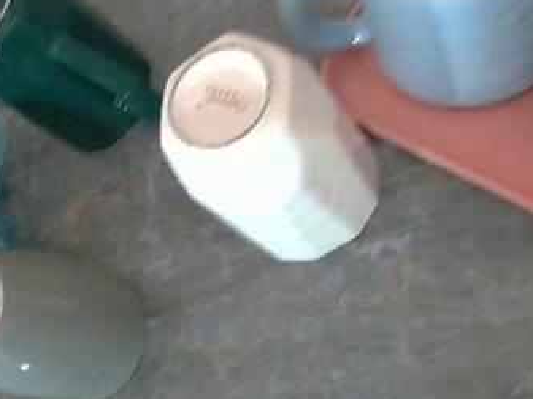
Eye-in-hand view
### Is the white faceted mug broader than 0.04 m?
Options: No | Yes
Yes

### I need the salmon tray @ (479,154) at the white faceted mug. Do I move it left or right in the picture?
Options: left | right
left

